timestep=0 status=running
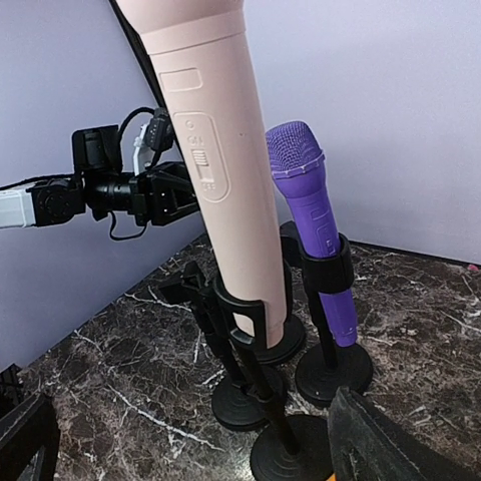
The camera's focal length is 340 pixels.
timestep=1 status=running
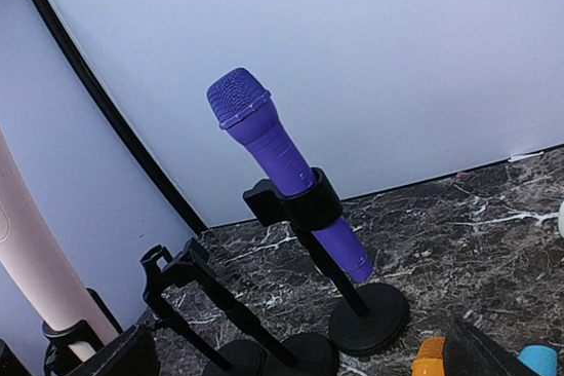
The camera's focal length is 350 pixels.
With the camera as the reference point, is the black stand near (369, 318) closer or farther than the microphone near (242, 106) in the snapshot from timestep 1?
Farther
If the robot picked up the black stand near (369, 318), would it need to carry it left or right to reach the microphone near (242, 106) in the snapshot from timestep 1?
Left
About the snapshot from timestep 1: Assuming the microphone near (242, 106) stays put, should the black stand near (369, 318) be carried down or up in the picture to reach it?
Up
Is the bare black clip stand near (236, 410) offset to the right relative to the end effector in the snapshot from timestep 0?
Yes
